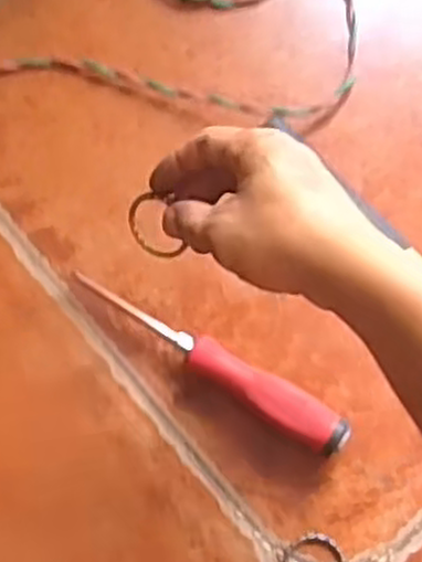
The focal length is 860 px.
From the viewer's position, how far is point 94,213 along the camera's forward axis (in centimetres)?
61.1

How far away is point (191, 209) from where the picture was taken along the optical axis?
1.445 ft

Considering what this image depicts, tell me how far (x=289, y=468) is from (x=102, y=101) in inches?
11.58

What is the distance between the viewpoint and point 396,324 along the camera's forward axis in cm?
36.7

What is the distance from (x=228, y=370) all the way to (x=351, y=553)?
0.141 meters

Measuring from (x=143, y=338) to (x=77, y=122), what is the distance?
0.555 feet

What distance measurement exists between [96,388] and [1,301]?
9.0cm

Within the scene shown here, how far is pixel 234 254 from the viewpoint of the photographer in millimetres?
408

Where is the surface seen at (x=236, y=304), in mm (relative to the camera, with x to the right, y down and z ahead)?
(18, 16, 590)

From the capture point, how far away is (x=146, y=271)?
599mm

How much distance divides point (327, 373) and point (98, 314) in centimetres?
16.1

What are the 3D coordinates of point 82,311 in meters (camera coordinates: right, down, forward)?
(-0.089, 0.021, 0.592)

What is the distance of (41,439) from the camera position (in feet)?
1.846

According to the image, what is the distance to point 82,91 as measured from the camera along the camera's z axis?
0.628 meters

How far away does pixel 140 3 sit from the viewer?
2.114 ft

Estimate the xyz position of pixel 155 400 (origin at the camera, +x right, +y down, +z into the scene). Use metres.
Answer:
(-0.038, 0.081, 0.579)

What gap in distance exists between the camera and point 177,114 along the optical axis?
2.049 ft

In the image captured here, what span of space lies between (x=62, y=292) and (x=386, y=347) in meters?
0.282
